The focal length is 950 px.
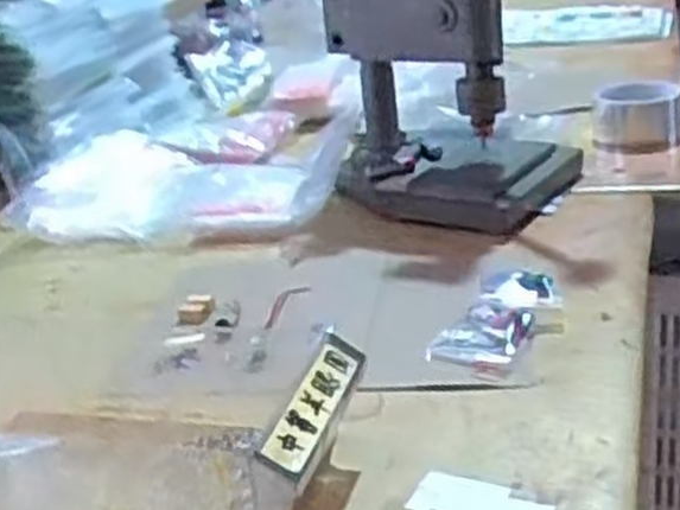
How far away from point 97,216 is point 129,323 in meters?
0.213

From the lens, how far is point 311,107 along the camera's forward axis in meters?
1.242

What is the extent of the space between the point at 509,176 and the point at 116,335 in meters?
0.376

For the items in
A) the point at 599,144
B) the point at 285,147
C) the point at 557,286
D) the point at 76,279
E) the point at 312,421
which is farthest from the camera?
the point at 285,147

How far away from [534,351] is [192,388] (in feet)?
0.737

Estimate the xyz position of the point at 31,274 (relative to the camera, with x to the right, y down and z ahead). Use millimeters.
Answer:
(-273, 17, 854)

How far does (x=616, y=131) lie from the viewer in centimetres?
106.6

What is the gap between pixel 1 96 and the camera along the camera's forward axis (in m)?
1.037

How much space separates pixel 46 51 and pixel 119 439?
1.994 ft

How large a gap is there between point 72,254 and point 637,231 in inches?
19.87

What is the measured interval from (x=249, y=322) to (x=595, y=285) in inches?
10.19

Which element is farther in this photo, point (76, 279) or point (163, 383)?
point (76, 279)

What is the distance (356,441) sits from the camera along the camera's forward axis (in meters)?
0.551

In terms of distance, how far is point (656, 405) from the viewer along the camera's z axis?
0.979m

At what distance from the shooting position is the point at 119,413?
603 mm

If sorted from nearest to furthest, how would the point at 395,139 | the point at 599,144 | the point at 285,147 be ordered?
the point at 395,139, the point at 599,144, the point at 285,147

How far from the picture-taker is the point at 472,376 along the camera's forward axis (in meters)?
0.602

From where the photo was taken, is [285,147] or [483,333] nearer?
[483,333]

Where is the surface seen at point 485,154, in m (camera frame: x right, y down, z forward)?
(0.139, -0.095, 0.902)

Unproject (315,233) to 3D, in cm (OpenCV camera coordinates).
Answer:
(-2.2, -2.0, 86.5)

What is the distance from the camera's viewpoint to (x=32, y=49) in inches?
41.00

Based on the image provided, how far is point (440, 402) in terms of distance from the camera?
57.5 cm

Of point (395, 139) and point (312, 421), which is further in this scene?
point (395, 139)
